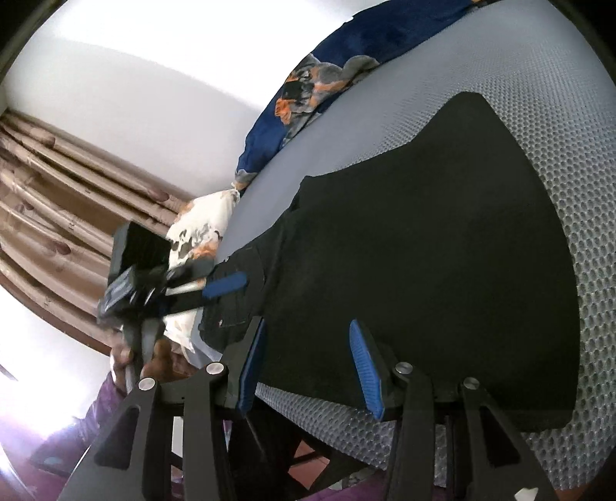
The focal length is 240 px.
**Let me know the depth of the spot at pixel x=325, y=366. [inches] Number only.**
6.0

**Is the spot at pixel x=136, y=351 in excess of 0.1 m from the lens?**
yes

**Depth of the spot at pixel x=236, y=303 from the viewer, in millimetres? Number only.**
340

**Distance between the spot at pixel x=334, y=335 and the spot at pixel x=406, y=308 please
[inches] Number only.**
2.3

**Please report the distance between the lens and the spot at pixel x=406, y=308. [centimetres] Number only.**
11.9

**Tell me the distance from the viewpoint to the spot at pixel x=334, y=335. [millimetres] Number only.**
159

